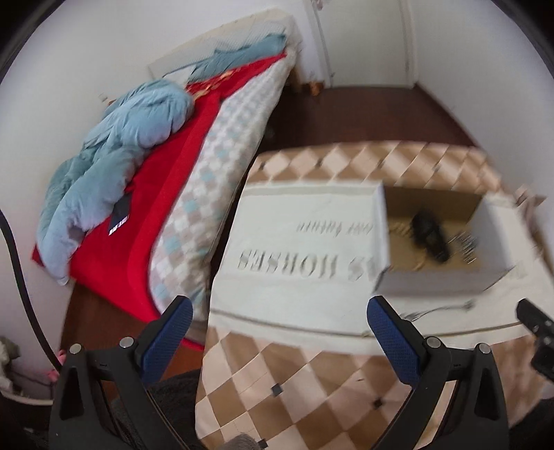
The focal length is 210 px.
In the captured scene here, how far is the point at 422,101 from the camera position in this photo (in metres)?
1.243

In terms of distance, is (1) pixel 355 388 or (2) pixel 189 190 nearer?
(1) pixel 355 388

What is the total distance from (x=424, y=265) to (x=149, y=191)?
53.5 cm

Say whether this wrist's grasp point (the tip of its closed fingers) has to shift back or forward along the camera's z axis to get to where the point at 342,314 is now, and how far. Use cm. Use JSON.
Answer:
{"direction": "forward", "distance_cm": 10.4}

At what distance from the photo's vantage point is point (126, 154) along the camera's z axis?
49.4 cm

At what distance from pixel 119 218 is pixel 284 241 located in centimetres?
38.8

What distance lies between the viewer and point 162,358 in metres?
0.068

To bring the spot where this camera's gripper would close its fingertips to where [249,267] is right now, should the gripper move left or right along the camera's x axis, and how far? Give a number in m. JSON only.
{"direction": "left", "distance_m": 0.041}

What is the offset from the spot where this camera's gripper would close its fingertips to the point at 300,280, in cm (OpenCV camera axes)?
(2.9, 2.6, 14.2)

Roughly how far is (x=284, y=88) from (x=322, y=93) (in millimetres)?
426

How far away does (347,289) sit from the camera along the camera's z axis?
24.9 centimetres

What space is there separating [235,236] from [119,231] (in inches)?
10.78

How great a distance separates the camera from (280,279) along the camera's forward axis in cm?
28.2

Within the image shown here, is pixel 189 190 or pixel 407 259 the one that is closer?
pixel 407 259

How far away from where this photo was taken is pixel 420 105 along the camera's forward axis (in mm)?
1204

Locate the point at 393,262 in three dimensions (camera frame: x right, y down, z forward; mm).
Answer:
(150, 36, 248)

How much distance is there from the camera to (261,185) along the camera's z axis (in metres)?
0.397

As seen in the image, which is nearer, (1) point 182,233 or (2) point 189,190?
(1) point 182,233

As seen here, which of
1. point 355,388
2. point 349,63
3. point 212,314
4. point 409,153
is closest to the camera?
point 355,388

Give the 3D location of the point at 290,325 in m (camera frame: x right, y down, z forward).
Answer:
(0.015, 0.111, 0.243)

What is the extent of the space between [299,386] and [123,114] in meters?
0.919

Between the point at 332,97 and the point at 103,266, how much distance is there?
1906 mm

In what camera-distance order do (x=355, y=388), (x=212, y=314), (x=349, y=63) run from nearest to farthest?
1. (x=355, y=388)
2. (x=212, y=314)
3. (x=349, y=63)

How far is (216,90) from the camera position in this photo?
0.872 metres

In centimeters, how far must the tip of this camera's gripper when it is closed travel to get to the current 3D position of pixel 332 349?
14.2

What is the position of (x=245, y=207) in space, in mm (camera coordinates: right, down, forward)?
(-59, -48, 376)

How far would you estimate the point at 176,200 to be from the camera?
1.303 ft
